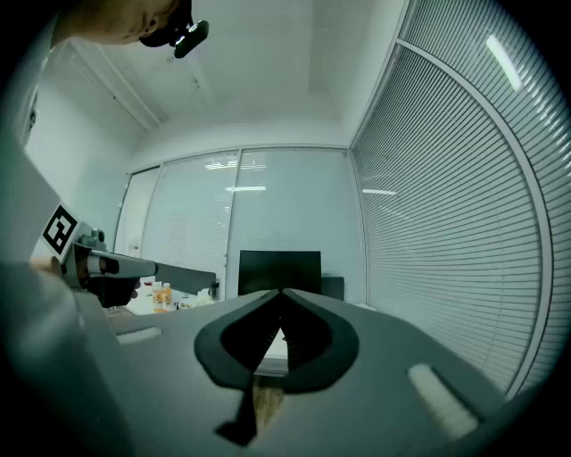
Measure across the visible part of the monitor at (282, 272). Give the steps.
True size ~ 58.9 cm
Edge pixels: (239, 272), (320, 272)
Apparent size = 320 - 239 = 81 px
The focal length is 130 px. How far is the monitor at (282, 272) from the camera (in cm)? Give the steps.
Distance from the camera = focal length * true size / apparent size = 130 * 58.9 / 81 = 94.5 cm
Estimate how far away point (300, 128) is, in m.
1.358
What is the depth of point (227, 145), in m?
1.364
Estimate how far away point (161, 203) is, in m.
1.285
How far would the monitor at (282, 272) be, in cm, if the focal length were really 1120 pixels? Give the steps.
Distance from the camera = focal length * true size / apparent size = 1120 * 58.9 / 81 = 814.4 cm
